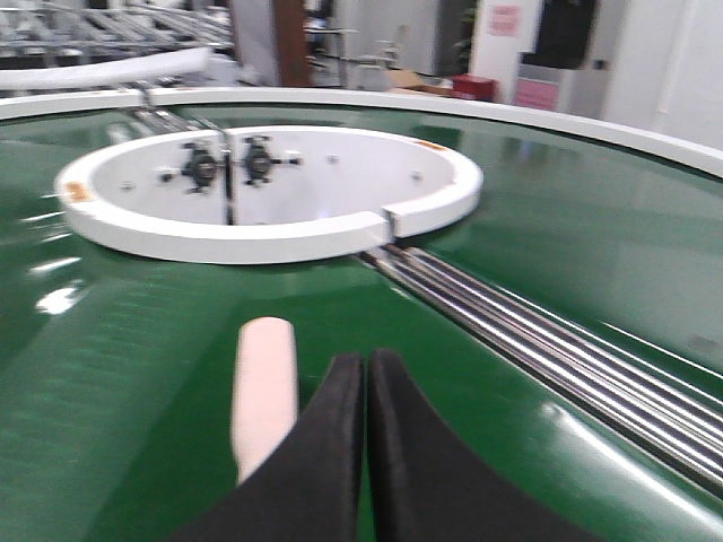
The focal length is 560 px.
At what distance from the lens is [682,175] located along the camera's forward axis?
108.3cm

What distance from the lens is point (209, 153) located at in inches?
41.36

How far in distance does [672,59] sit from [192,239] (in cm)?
330.3

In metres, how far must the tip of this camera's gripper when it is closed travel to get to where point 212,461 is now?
0.29

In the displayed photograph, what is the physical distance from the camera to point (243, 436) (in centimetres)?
31.9

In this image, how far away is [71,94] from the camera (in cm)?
138.8

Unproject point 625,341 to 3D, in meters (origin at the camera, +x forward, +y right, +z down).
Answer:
(0.535, 0.248, 0.085)

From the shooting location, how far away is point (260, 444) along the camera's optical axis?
0.32 meters

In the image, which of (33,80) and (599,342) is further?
(33,80)

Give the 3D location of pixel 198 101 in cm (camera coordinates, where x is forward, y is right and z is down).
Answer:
(153.4, -45.7, -41.7)

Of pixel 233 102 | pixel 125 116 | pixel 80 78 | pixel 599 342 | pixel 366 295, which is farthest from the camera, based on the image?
pixel 80 78

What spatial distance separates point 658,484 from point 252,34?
82.43 inches

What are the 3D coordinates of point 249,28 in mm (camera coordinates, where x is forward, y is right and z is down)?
(2132, -441, -854)

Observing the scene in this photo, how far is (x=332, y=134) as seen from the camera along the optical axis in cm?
114.0

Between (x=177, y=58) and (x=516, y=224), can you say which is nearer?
(x=516, y=224)

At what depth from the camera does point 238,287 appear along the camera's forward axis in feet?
1.95

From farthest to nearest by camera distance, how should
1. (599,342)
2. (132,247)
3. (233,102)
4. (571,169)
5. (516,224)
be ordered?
1. (233,102)
2. (571,169)
3. (516,224)
4. (132,247)
5. (599,342)

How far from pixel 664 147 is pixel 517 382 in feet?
3.17

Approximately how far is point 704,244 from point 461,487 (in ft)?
2.73

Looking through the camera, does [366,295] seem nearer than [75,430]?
No

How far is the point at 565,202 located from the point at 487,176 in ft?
0.57

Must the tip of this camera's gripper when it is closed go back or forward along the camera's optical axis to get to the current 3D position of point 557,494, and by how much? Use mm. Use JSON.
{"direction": "forward", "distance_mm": 242}

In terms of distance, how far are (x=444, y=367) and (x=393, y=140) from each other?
69.5 cm

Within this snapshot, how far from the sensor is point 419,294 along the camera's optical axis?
60.3 cm

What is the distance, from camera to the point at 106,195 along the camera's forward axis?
32.24 inches

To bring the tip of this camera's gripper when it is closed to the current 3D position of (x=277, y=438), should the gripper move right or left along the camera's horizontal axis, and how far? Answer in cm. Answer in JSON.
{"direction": "left", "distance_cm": 5.1}

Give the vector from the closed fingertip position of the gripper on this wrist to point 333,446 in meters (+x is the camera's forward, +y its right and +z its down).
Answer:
(-0.041, -0.004, -0.002)
